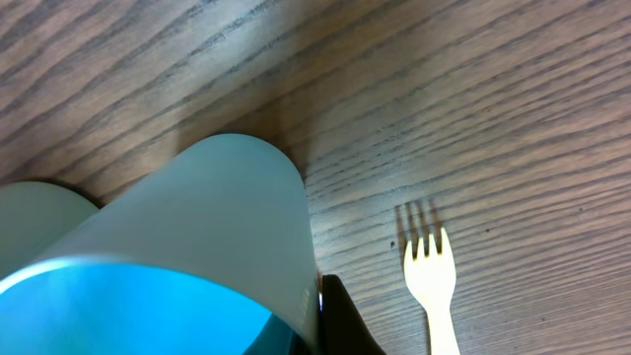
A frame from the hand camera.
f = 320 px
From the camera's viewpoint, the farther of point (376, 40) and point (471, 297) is point (471, 297).
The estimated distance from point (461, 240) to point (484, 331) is 0.081 meters.
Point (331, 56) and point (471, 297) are 0.153 meters apart.
